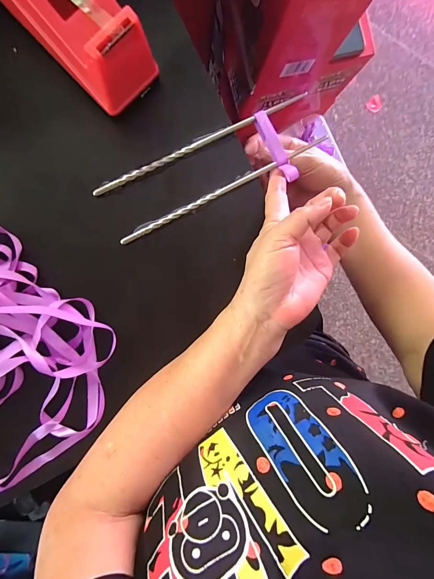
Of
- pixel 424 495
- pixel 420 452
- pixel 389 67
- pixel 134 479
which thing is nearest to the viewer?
pixel 424 495

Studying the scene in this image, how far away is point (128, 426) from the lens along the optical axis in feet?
0.814

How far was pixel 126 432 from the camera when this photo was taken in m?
0.246

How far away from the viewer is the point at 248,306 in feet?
0.809

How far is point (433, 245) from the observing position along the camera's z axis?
3.821 feet

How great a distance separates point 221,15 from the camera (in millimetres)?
510

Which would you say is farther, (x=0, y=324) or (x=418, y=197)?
(x=418, y=197)

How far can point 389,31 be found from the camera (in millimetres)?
1152

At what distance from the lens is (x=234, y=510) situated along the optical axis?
19.4 centimetres

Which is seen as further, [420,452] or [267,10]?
[267,10]

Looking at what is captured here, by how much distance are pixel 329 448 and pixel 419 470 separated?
49mm

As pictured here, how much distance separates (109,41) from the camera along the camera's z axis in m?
0.211

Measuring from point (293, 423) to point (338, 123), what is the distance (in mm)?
1204

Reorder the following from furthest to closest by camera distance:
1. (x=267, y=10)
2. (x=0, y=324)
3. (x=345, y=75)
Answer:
1. (x=345, y=75)
2. (x=267, y=10)
3. (x=0, y=324)

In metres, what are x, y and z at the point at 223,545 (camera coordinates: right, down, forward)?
(0.004, 0.152, 0.178)

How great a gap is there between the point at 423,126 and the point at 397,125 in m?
0.115

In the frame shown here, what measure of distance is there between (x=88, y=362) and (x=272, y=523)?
0.195 m

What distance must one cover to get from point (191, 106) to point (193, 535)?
1.189 ft

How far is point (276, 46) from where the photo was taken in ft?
1.205

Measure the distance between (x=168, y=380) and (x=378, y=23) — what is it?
1.563 metres

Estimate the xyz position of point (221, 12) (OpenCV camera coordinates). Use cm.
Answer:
(0.8, -46.6, 50.5)

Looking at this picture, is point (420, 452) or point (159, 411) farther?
point (159, 411)

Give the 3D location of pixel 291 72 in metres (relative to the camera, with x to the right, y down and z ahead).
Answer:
(0.105, -0.308, 0.425)
